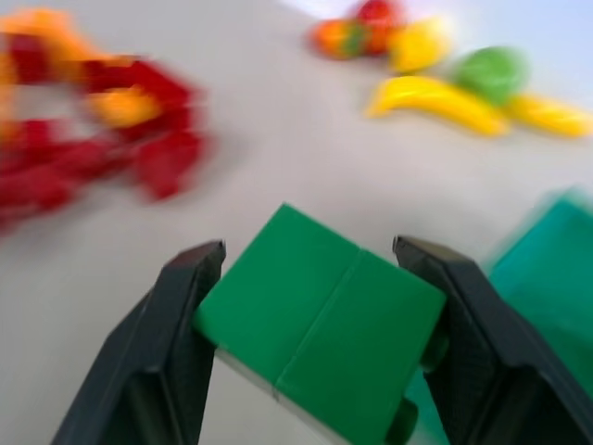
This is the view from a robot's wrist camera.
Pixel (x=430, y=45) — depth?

491mm.

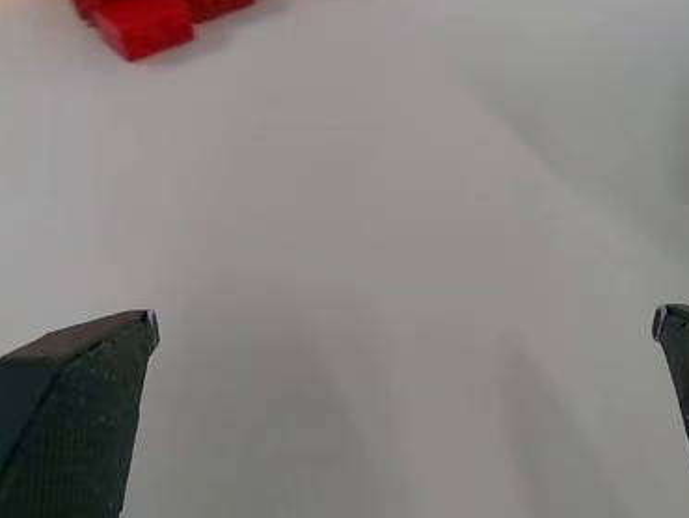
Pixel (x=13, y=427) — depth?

66mm.

